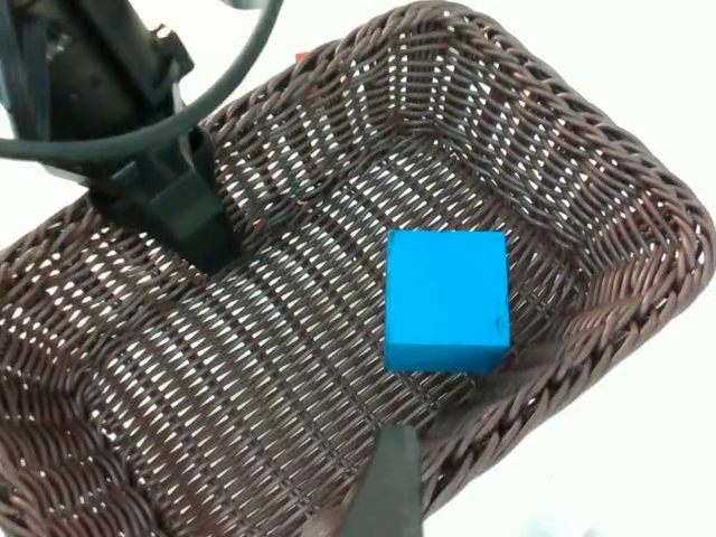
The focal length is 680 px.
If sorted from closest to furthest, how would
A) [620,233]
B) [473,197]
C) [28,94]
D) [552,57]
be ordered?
1. [28,94]
2. [620,233]
3. [473,197]
4. [552,57]

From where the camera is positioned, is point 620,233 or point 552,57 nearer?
point 620,233

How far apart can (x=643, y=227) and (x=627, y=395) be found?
128 millimetres

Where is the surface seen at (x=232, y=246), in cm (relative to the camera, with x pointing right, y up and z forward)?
(-6.3, 2.1, 34.4)

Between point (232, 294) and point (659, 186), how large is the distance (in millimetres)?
240

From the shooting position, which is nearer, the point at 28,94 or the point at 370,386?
the point at 28,94

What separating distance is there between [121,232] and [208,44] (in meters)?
0.247

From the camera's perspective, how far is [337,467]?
36.5 cm

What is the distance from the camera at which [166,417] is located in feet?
1.243

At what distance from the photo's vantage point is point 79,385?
380 mm

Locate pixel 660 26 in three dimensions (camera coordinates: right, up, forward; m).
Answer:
(0.236, 0.204, 0.534)

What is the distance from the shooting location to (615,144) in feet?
1.077

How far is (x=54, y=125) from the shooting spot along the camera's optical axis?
0.250m

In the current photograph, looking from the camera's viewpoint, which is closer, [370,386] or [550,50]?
[370,386]

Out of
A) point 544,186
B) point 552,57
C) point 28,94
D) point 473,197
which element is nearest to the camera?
point 28,94

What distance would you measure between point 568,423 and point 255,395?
18.3cm

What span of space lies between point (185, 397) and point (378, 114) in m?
0.199

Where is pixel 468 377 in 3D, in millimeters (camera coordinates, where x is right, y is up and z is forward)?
(62, -50, 379)

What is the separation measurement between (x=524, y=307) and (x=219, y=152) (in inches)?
7.33

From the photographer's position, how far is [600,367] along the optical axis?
0.870 ft

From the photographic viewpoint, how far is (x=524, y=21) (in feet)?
1.770

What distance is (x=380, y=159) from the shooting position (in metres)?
0.433

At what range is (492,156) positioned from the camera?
0.399m
